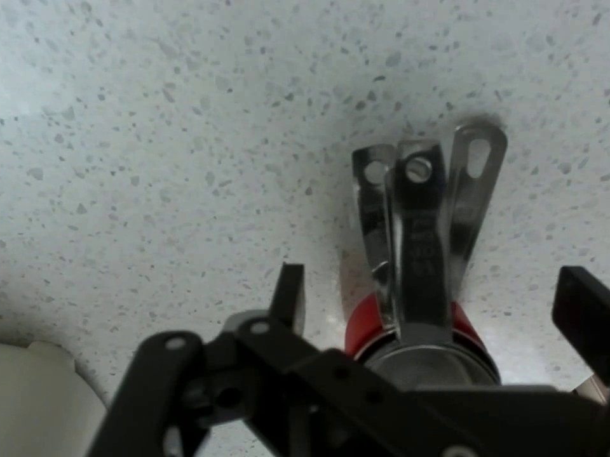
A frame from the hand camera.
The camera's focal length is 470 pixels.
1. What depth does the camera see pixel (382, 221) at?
17.4cm from the camera.
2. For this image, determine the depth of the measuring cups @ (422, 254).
Estimated at 15.6cm.
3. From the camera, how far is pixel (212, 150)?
About 18.0cm from the camera.
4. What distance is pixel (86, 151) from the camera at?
18.3cm or so.
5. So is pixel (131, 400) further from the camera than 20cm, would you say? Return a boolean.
False
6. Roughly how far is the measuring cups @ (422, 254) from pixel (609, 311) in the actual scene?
I'd say 5.7cm.
